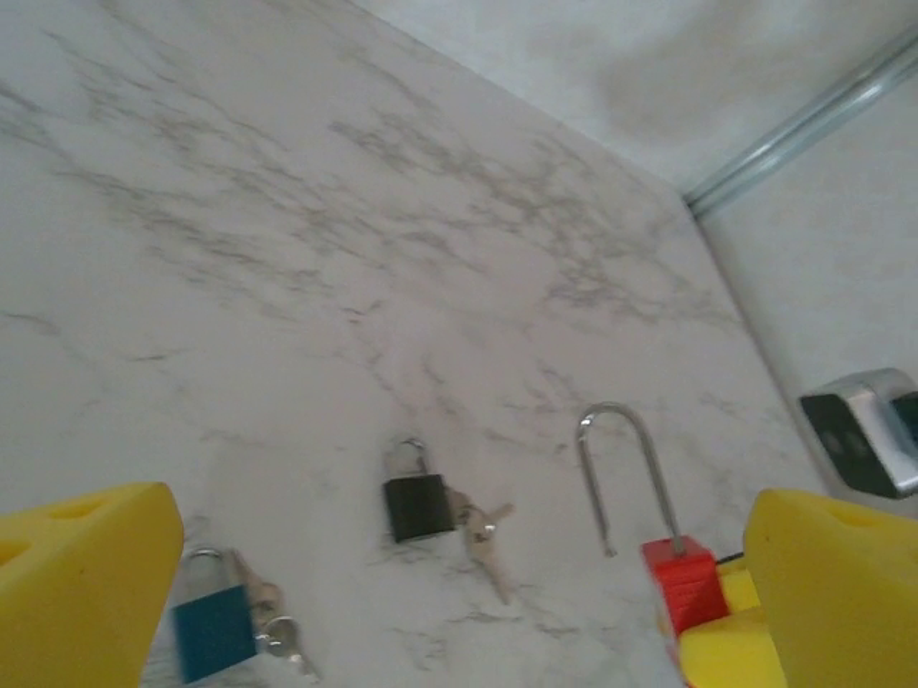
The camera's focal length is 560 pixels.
(1) lateral offset of the red padlock at (684,575) from the gripper fingers?
Solution: 7.6 centimetres to the right
(2) Does the extended centerline of the gripper come within 5 centimetres of the black padlock at (418,505)?
Solution: no
(3) how far forward along the tool axis is the black padlock at (418,505) relative to the finger tips
Solution: approx. 12.0 centimetres
(4) how far till the fingertips are even with the blue padlock at (213,624)
Solution: approx. 4.7 centimetres
(5) How far forward, along the gripper's axis, is the red padlock at (684,575) from the tips of the jaws?
Solution: approx. 5.9 centimetres
(6) What's the sideways correction so the jaws line up with the blue padlock at (213,624)?
Solution: 8.4 centimetres to the left
(7) Relative to the claw's center line in the wrist camera, how far up or down is the blue padlock at (213,624)?
Solution: 10.3 centimetres down
